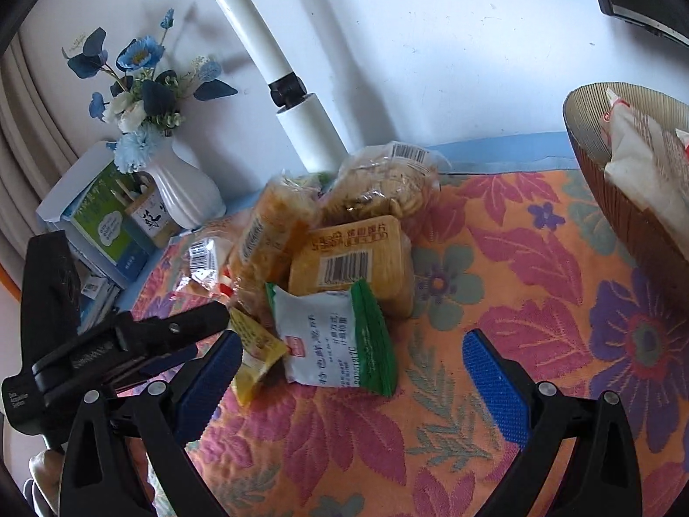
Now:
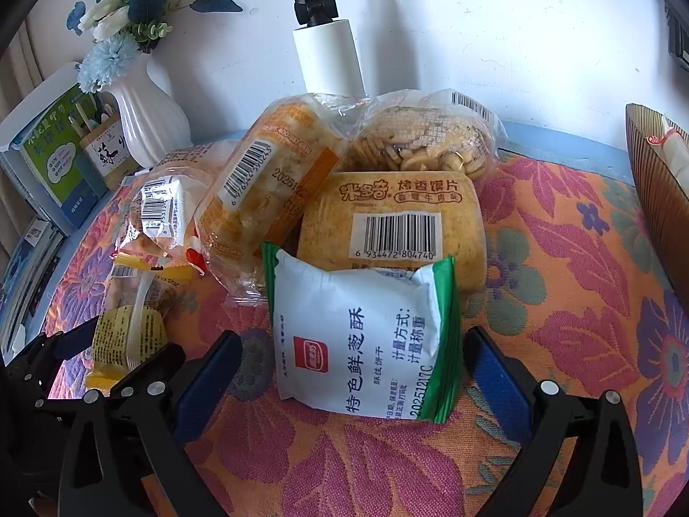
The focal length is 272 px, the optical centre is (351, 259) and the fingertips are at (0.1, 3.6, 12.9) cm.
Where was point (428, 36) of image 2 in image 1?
[390, 83]
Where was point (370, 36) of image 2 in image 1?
[343, 96]
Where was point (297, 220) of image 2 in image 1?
[287, 265]
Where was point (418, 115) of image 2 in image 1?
[365, 174]
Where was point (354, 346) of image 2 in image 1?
[315, 338]
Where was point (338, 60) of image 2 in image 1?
[314, 129]
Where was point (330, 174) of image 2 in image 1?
[307, 233]
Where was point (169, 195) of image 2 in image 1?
[207, 251]
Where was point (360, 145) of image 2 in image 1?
[329, 205]
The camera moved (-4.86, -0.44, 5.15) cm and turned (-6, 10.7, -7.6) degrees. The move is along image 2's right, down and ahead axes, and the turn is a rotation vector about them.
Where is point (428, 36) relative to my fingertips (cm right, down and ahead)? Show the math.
Same point in image 1: (390, 83)
Lens distortion: too large to triangulate
Depth by eye ~ 18.2 cm
Right of the camera ~ 7.3 cm
Down from the camera ~ -21.0 cm
From the fingertips = (right, down, depth) - fingertips = (7.3, -21.0, 18.2) - (0.1, 3.6, 12.9) = (7.2, -24.6, 5.3) cm
Between the fingers? no
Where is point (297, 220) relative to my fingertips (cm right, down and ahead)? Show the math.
Same point in image 1: (287, 265)
Lens distortion: small
With the camera's turn undone = (287, 265) rotated by (6, -10.7, 7.6) degrees = (232, 223)
Disparity in x = 232 - 297 = -65 px
Pixels from centre = 232 - 351 = -119 px
Depth = (focal length * move right - pixels from centre * move ahead) / disparity = (272 * (-4.86) - (-119) * 5.15) / (-65) = (-1321.92 - (-612.85)) / (-65) = -709.07 / (-65) = 10.9 cm
Right of the camera = (x - centre x) * depth / focal length = (297 - 351) * 10.9 / 272 = -2.2 cm
Down from the camera = (y - centre y) * depth / focal length = (220 - 259) * 10.9 / 272 = -1.6 cm
From the fingertips = (right, down, depth) - fingertips = (-2.2, -1.6, 10.9) - (0.1, 3.6, 12.9) = (-2.3, -5.2, -2.0) cm
Between the fingers? no
